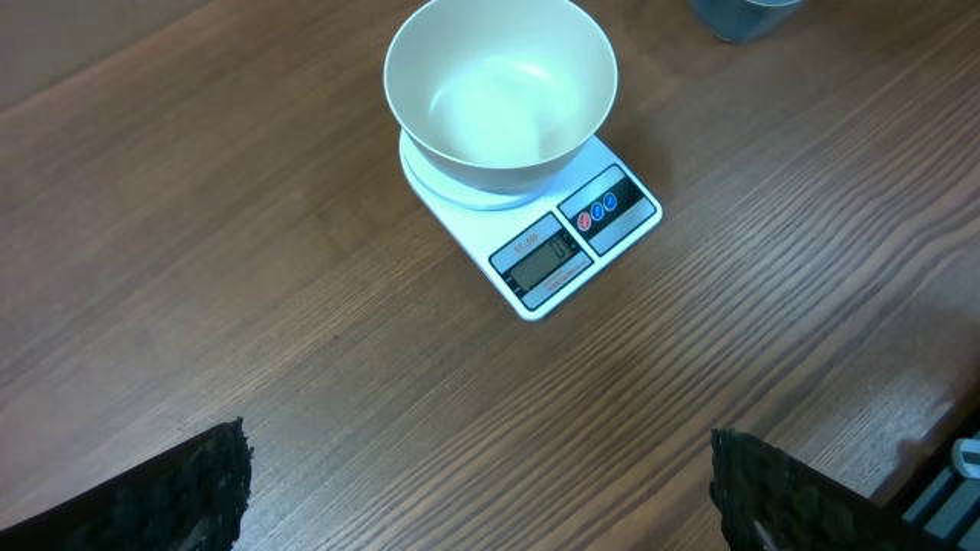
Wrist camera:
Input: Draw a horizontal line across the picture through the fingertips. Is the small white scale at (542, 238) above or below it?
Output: above
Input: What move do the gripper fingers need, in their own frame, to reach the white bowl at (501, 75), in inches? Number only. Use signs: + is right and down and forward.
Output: [+0.3, -1.6, +15.2]
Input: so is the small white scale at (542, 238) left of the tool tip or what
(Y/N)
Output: N
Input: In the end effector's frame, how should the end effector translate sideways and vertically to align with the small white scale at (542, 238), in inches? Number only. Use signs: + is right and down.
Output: [+1.6, +2.9]
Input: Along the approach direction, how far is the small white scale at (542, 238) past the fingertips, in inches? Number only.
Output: 11.8
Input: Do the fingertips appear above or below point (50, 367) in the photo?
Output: below
